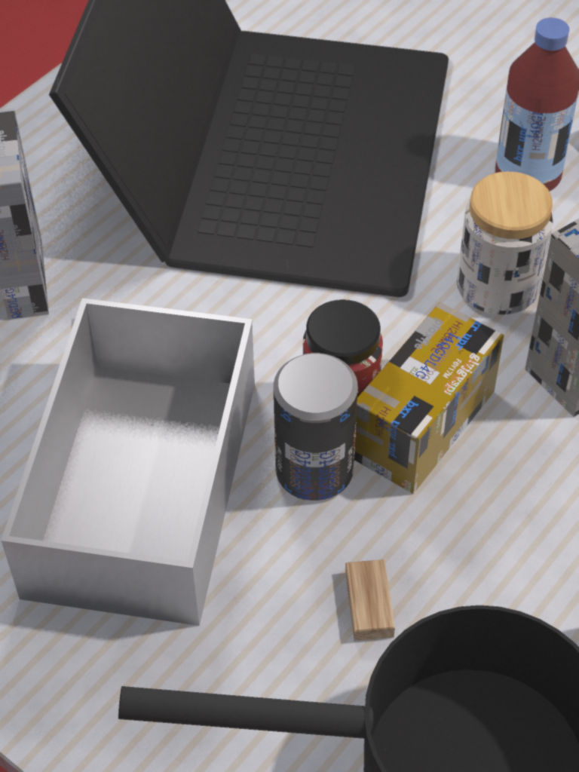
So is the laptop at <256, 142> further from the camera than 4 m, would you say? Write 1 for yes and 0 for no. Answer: 0
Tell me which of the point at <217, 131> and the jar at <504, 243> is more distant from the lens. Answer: The point at <217, 131>.
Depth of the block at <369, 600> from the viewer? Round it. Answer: 1.1 m.
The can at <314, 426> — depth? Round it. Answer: 1.1 m.
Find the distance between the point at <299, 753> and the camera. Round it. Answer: 1.1 m.
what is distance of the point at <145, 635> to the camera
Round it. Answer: 1.1 m.
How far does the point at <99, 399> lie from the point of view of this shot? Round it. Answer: 1.3 m.
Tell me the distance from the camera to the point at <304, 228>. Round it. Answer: 1.4 m.
